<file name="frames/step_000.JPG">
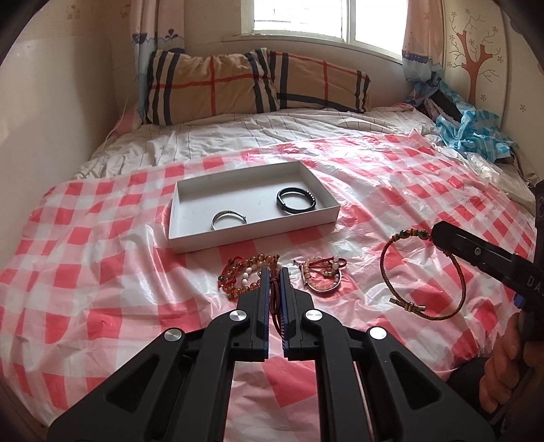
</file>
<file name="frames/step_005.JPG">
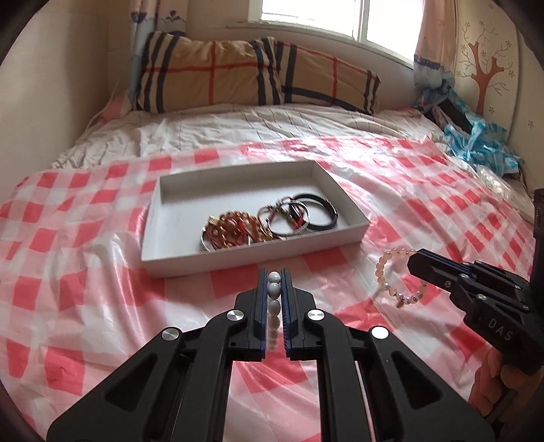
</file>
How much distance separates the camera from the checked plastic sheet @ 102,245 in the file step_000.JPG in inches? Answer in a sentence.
The checked plastic sheet @ 102,245 in the file step_000.JPG is at a depth of 11.8 inches.
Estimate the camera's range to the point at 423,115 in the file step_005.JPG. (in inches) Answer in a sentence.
The z-distance from the camera to the point at 423,115 in the file step_005.JPG is 36.1 inches.
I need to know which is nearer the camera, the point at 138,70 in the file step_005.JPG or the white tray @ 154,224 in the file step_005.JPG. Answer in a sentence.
Of the point at 138,70 in the file step_005.JPG and the white tray @ 154,224 in the file step_005.JPG, the lower depth value goes to the white tray @ 154,224 in the file step_005.JPG.
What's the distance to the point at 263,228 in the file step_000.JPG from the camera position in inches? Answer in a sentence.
The camera sees the point at 263,228 in the file step_000.JPG at a depth of 12.9 inches.
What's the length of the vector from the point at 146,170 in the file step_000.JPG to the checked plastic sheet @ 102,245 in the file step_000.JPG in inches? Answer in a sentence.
A string stretched from the point at 146,170 in the file step_000.JPG to the checked plastic sheet @ 102,245 in the file step_000.JPG would measure 12.2 inches.
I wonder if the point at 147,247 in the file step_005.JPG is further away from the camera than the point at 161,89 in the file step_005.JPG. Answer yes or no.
No.
